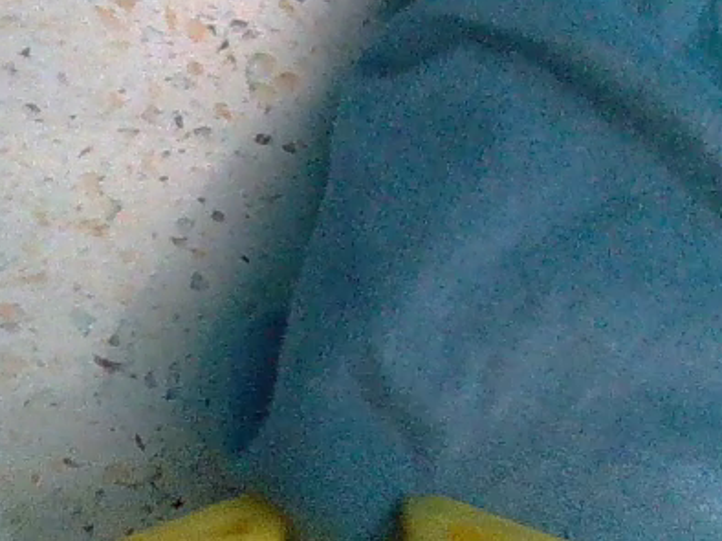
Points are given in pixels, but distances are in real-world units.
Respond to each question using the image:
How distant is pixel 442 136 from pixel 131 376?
0.061 m

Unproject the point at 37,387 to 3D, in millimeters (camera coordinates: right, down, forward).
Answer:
(-41, 15, 89)

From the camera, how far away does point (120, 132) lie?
3.75 inches

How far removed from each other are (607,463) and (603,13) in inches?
3.23

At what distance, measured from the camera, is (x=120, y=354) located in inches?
3.76

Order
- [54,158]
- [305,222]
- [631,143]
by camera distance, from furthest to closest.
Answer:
1. [631,143]
2. [305,222]
3. [54,158]

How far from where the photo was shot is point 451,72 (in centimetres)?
12.1

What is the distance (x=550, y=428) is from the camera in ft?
0.396

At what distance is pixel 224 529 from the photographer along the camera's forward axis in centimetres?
7.8

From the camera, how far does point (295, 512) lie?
88 millimetres

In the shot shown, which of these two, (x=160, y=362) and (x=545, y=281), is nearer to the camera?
(x=160, y=362)

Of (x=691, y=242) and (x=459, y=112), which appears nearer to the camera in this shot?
(x=459, y=112)

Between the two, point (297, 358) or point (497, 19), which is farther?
point (497, 19)

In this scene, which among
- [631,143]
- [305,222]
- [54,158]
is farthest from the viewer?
[631,143]

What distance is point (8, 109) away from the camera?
0.087 m

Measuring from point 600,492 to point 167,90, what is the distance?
9.6 centimetres

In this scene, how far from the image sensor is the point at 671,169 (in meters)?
0.140

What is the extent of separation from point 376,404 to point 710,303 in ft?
0.258

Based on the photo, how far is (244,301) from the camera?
0.107 metres

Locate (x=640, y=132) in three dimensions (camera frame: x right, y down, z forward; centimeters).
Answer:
(5.3, -2.6, 13.6)

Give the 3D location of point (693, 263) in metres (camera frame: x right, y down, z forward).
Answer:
(0.065, -0.001, 0.141)

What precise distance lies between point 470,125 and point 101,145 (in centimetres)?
5.9

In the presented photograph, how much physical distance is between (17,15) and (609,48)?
9.7 centimetres
